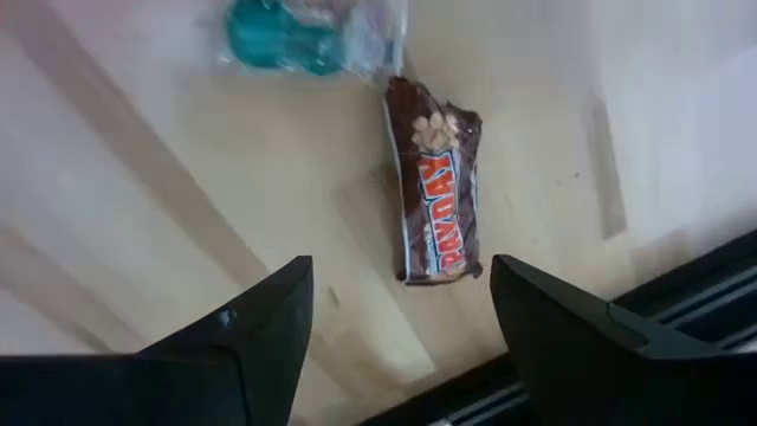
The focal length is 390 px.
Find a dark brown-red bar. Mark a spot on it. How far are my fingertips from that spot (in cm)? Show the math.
Where the fingertips would meet: pixel (413, 277), depth: about 10.9 cm
Dark brown-red bar: pixel (437, 214), depth: about 16.2 cm
Ahead = object depth - fingertip depth = 16.2 - 10.9 = 5.3 cm
Right of the fingertips: about 1.5 cm
Down from the fingertips: about -1.7 cm
Straight-line distance = sqrt(ahead^2 + right^2 + down^2) = sqrt(5.3^2 + 1.5^2 + (-1.7)^2) = 5.8 cm
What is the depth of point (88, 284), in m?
0.175
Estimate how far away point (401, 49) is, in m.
0.153
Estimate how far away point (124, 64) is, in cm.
14.0
